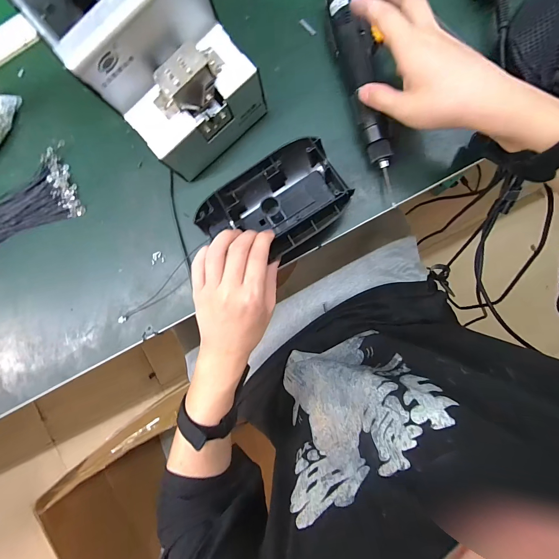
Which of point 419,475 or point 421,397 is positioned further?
point 421,397

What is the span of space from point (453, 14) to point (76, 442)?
5.100 feet

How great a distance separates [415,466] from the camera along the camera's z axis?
0.235 metres

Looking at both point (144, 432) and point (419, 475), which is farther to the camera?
point (144, 432)

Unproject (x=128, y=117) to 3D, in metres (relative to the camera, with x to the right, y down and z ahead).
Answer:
(-0.143, -0.154, 0.289)

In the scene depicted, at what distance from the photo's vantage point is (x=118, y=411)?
3.768ft

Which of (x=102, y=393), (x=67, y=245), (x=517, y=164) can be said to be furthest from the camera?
(x=102, y=393)

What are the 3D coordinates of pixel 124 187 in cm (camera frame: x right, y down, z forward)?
(-19.1, -11.3, 37.5)

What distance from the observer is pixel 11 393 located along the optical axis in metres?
0.389

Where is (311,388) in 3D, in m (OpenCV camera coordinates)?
(0.046, 0.153, 0.428)

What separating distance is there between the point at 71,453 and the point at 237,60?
4.698 feet

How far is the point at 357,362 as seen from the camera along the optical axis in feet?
1.324

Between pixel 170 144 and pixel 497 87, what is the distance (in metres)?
0.276

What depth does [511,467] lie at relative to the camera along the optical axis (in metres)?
0.189

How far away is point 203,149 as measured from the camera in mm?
326

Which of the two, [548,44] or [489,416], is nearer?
[489,416]

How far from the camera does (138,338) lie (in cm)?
37.6

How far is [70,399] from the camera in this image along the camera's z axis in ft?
3.752

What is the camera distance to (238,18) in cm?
35.5

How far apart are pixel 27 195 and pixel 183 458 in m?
0.376

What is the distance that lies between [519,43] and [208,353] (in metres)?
0.439

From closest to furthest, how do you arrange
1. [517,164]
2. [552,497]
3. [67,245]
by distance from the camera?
1. [552,497]
2. [517,164]
3. [67,245]

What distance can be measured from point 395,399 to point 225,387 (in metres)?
0.167
